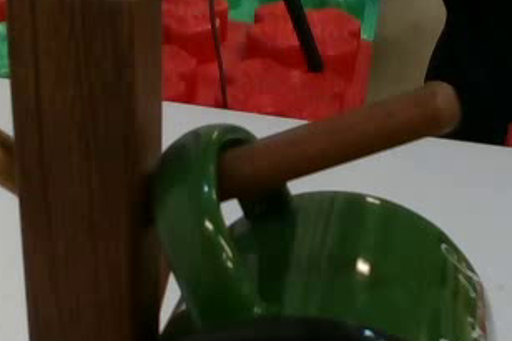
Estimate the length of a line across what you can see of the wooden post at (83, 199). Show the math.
Physical size ≈ 2.2 cm
Endpoints: (21, 201), (145, 198)
Size in the image = √((145 − 21)² + (201 − 198)²) = 124 px
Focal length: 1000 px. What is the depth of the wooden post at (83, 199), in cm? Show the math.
Distance = focal length × physical size / size in the image = 1000 × 2.2 / 124 = 17.7 cm
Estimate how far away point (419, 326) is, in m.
0.187
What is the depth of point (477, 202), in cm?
74.7
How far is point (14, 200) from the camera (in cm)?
68.4
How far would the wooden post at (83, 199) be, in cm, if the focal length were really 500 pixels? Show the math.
Distance = focal length × physical size / size in the image = 500 × 2.2 / 124 = 8.9 cm
